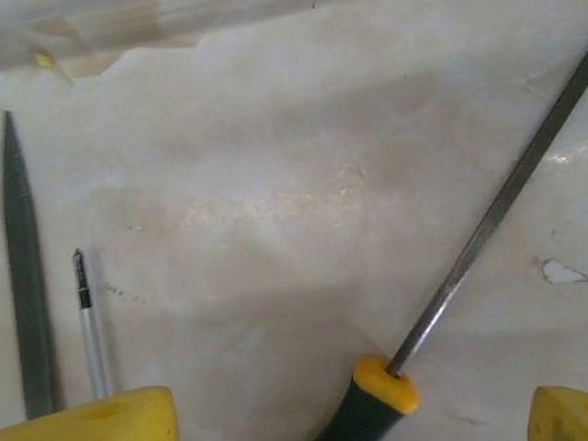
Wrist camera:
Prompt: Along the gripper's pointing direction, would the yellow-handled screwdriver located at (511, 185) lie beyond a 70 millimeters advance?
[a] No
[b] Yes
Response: [a] No

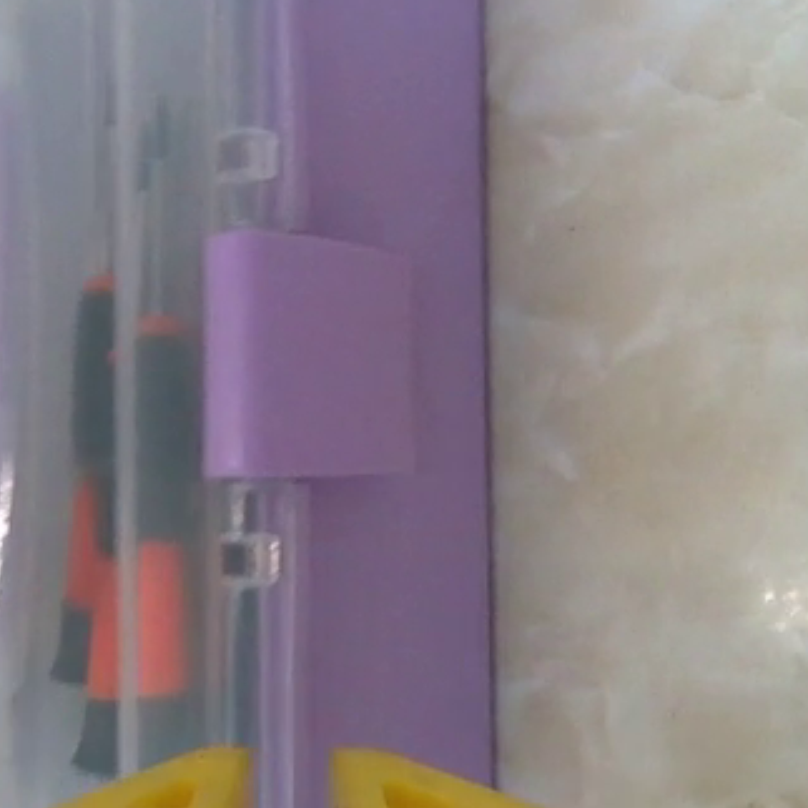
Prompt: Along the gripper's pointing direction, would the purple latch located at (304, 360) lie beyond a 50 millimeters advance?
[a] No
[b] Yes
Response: [b] Yes

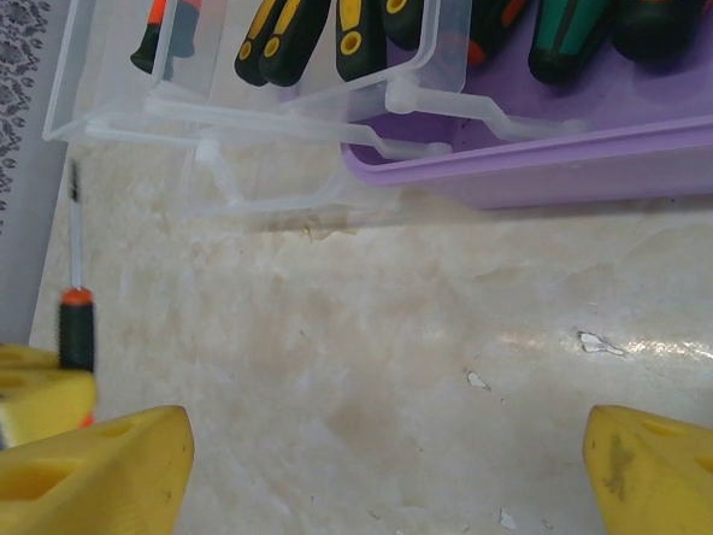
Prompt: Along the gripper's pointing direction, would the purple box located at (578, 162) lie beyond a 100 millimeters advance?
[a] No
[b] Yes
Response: [a] No

